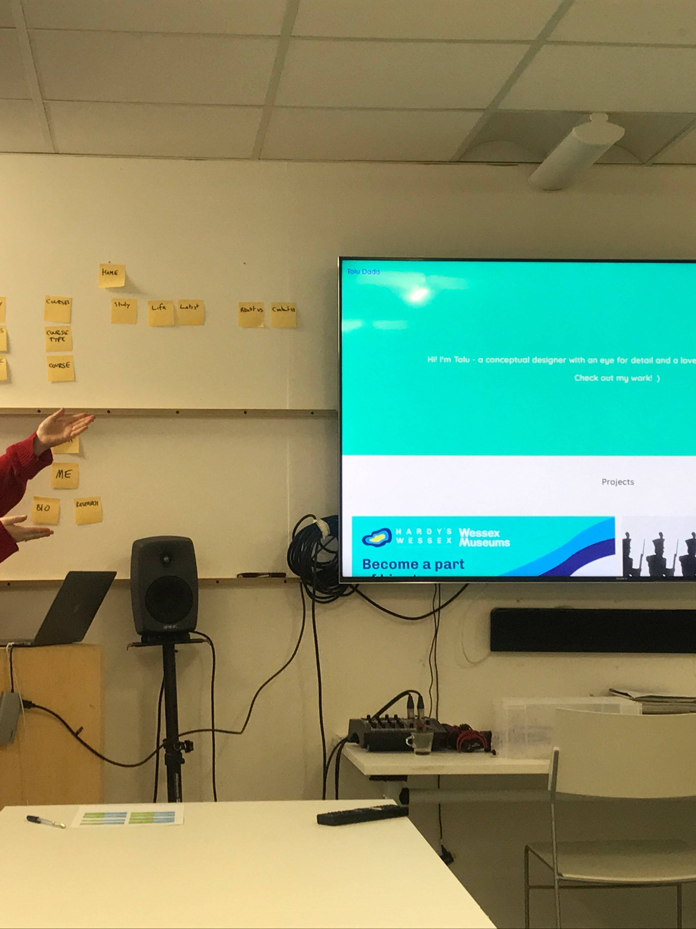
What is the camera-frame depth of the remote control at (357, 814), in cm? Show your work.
Opposite edges: (317, 821), (408, 808)
Actual span parallel to the image plane ~ 19.1 cm
Span in the image = sqrt((408 - 317)**2 + (821 - 808)**2) = 92 px
Focal length ~ 1020 px
Distance = focal length * actual span / span in the image = 1020 * 19.1 / 92 = 211.8 cm
